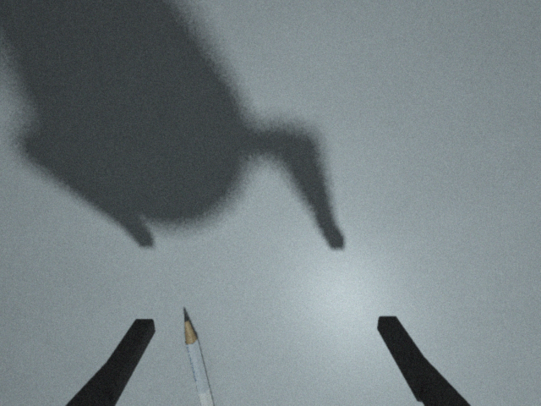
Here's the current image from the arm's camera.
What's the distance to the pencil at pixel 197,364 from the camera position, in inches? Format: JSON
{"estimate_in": 6.1}
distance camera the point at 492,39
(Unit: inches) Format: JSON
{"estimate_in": 5.2}
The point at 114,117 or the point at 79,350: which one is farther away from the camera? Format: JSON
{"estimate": "point at 79,350"}
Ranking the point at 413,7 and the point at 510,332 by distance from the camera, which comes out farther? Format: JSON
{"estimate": "point at 510,332"}
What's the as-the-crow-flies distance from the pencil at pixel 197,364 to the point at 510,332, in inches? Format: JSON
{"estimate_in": 7.5}
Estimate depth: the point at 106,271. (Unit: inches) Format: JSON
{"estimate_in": 6.0}
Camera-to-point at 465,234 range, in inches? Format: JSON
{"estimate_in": 5.9}
